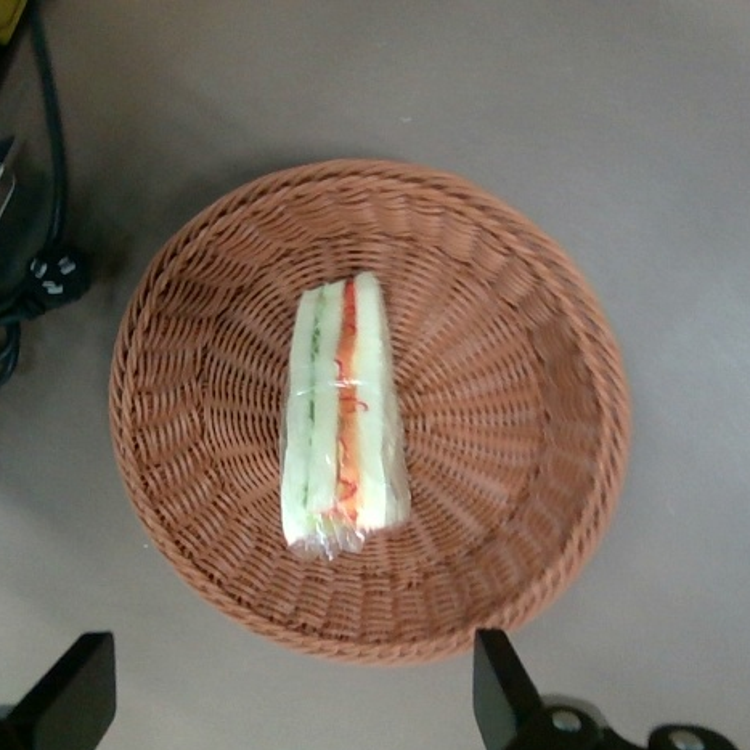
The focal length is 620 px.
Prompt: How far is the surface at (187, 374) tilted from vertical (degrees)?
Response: 33 degrees

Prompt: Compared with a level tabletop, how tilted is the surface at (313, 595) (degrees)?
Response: 55 degrees

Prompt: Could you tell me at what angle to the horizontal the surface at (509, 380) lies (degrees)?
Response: 9 degrees

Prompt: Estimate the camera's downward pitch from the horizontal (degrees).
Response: 75 degrees

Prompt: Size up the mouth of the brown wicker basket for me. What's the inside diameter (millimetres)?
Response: 272 mm

